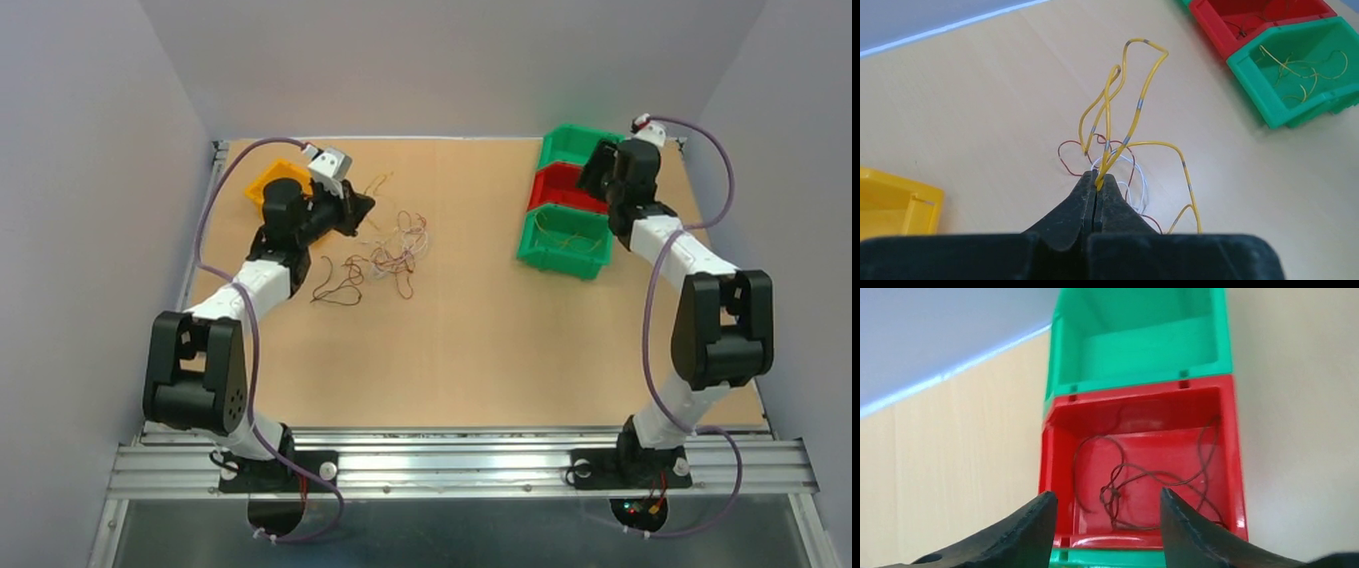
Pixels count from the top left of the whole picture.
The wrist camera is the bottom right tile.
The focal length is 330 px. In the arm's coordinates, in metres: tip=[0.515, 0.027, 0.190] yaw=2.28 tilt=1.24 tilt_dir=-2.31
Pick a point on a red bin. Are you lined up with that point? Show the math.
Red bin: at (1230, 461)
Going straight down, the gripper lands at: (1168, 532)
Gap right in the image ≈ 0.057 m
Gap up in the image ≈ 0.036 m
Image right, in the arm's axes = (cos(yaw), sin(yaw)) = (cos(2.28), sin(2.28)) = (-0.651, 0.759)
Image up, in the arm's axes = (-sin(yaw), cos(yaw)) = (-0.759, -0.651)
Move = gap right × image right + gap up × image up = 0.057 × (-0.651, 0.759) + 0.036 × (-0.759, -0.651) = (-0.064, 0.020) m
Goal = tip + move = (0.515, 0.027) + (-0.064, 0.020) = (0.451, 0.047) m
Distance to move = √((-0.064)² + 0.020²) = 0.067 m
Lined up (within 0.02 m)? 0.067 ≥ 0.02, so no
